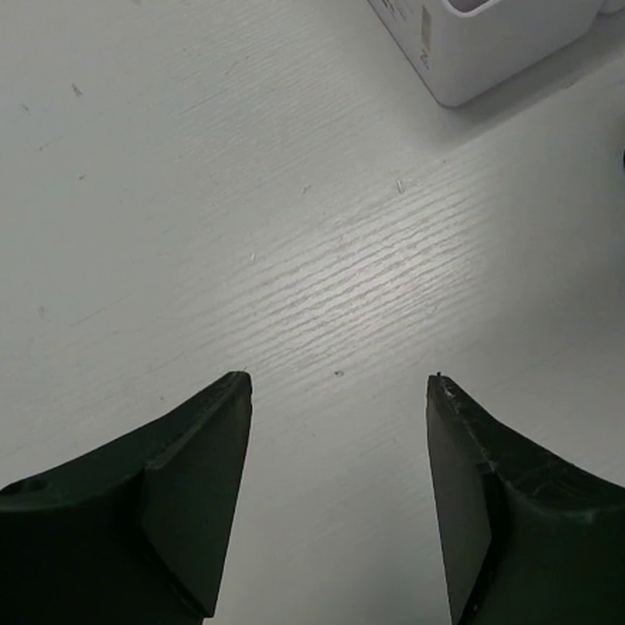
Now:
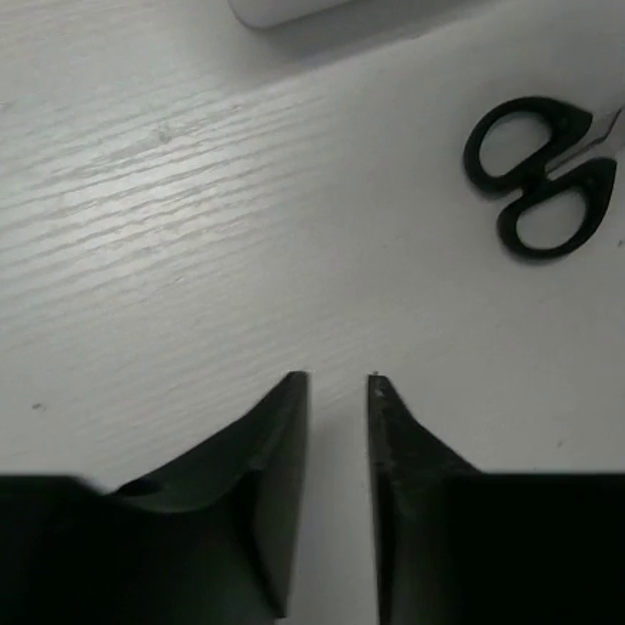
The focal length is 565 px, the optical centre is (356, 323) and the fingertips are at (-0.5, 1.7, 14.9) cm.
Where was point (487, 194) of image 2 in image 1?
out of view
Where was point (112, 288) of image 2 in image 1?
[378, 290]
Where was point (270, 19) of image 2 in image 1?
[462, 98]
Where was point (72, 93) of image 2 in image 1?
[342, 174]
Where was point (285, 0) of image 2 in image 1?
[473, 83]
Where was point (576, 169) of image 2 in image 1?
out of view
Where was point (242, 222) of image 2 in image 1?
[458, 237]
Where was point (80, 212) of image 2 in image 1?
[353, 245]
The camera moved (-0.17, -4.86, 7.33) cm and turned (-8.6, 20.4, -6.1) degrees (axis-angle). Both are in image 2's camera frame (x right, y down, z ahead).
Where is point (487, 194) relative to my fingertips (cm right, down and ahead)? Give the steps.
In image 1: out of view, so can't triangulate
Depth ≈ 22.2 cm
Right of the camera = (x - centre x) · depth / focal length = (487 - 356) · 22.2 / 565 = 5.1 cm
Down from the camera = (y - centre y) · depth / focal length = (194 - 323) · 22.2 / 565 = -5.1 cm
From the fingertips = (right, down, depth) - fingertips = (5.1, -5.1, 22.2) - (-0.5, 1.7, 14.9) = (5.6, -6.8, 7.3) cm
Would the fingertips close on that exact spot? no
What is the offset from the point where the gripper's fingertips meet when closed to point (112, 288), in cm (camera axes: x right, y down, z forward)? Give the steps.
In image 1: (378, 290)
Lens distortion: small
Without the rotation = (378, 290) rotated by (8.6, -20.4, 6.1) degrees = (177, 190)
Disparity in y = 190 - 288 = -98 px
Pixels from centre = 190 - 323 = -133 px
Depth = (focal length · move down - pixels from centre · move ahead) / disparity = (565 · (-4.86) - (-133) · 7.33) / (-98) = (-2745.9 - (-974.89)) / (-98) = -1771.01 / (-98) = 18.1 cm
Right of the camera = (x - centre x) · depth / focal length = (112 - 356) · 18.1 / 565 = -7.8 cm
Down from the camera = (y - centre y) · depth / focal length = (288 - 323) · 18.1 / 565 = -1.1 cm
From the fingertips = (right, down, depth) - fingertips = (-7.8, -1.1, 18.1) - (-0.5, 1.7, 14.9) = (-7.3, -2.8, 3.2) cm
Would the fingertips close on that exact spot? no
